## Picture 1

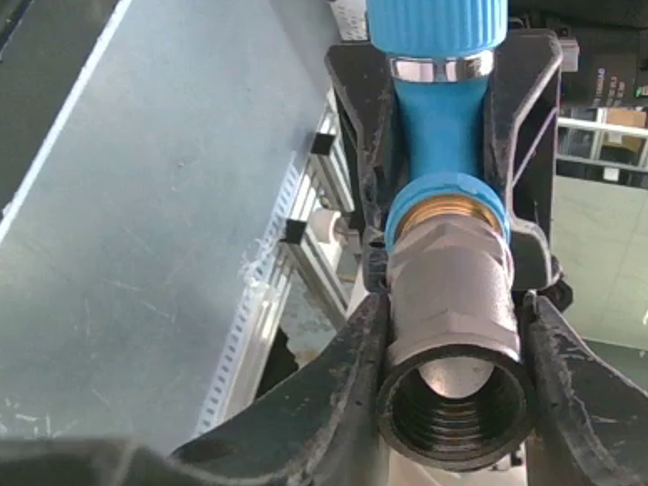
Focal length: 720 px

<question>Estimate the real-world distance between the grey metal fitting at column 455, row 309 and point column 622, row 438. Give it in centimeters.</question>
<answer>5.0 centimetres</answer>
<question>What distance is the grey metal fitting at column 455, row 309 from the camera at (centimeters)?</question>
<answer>12.0 centimetres</answer>
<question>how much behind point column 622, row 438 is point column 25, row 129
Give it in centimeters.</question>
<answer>38.1 centimetres</answer>
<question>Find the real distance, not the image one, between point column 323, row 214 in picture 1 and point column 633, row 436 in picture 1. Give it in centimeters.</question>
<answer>88.9 centimetres</answer>
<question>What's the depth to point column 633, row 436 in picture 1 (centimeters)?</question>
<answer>7.2 centimetres</answer>
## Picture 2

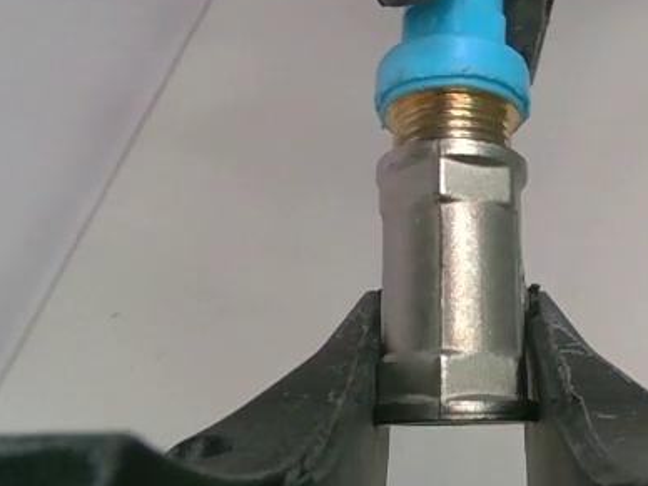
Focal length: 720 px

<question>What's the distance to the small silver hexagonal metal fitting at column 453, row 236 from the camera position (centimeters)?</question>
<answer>11.4 centimetres</answer>
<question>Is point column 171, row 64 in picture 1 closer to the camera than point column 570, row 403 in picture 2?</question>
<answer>no</answer>
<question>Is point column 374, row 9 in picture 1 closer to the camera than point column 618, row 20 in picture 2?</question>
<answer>yes</answer>
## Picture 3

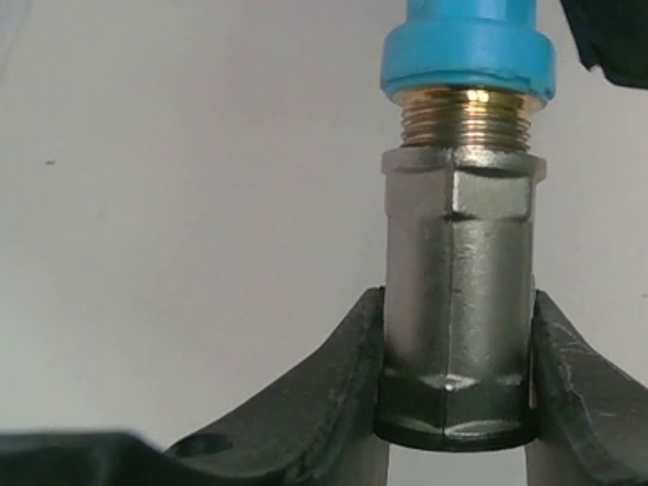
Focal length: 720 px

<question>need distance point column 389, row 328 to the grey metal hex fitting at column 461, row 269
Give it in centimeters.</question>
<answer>1.8 centimetres</answer>
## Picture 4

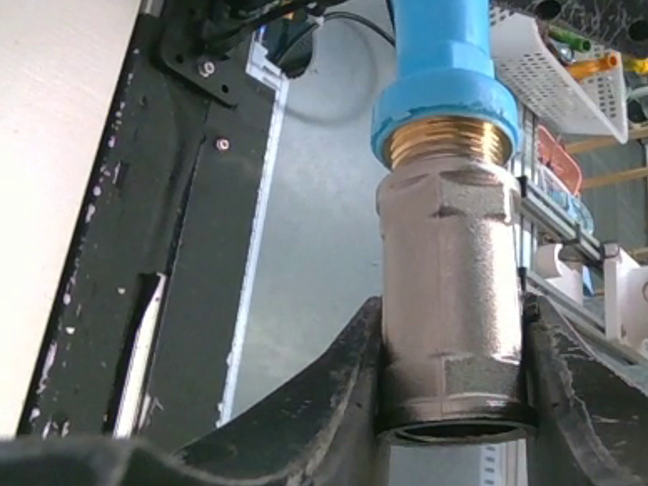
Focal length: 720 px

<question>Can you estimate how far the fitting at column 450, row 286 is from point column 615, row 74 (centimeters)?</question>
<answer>101.0 centimetres</answer>
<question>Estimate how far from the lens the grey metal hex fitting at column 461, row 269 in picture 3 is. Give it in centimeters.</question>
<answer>10.5 centimetres</answer>
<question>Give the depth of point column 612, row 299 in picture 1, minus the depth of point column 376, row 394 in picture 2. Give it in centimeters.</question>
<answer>474.8 centimetres</answer>
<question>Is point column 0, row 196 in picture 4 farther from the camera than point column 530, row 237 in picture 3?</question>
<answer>yes</answer>
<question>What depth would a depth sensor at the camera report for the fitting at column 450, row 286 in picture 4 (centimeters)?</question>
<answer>11.7 centimetres</answer>
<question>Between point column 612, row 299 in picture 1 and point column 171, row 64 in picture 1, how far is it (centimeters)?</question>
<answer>482.3 centimetres</answer>
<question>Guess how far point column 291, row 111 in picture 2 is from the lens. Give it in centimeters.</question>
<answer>59.9 centimetres</answer>
